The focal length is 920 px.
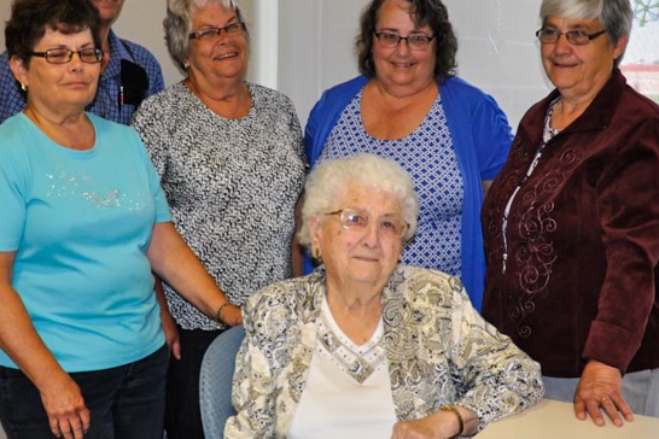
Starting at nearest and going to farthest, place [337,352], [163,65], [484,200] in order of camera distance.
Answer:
[337,352] < [484,200] < [163,65]

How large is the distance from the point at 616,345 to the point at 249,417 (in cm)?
74

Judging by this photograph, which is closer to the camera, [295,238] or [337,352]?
[337,352]

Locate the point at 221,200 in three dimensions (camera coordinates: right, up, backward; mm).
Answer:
(-281, 48, -2395)

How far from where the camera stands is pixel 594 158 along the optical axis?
6.45ft

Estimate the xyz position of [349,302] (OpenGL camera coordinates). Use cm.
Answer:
(4, -17, -185)

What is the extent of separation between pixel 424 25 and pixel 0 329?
136 centimetres

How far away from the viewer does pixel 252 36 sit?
142 inches

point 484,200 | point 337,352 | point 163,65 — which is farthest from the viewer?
point 163,65

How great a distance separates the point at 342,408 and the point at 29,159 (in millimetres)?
762

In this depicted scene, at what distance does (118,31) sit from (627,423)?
2058 mm

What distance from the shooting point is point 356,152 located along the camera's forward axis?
249cm

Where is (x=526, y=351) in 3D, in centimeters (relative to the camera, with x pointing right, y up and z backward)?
(44, -30, -206)

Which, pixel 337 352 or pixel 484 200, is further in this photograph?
pixel 484 200

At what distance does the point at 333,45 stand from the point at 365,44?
34.8 inches

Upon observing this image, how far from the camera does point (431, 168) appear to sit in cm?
244

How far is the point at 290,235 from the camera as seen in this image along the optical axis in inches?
99.4

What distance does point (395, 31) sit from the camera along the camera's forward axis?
8.13ft

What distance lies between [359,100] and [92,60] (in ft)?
3.01

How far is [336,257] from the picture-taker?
1.85 metres

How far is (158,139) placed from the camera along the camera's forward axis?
2.37 metres

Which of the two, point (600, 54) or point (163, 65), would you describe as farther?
point (163, 65)

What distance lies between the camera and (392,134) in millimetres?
2498
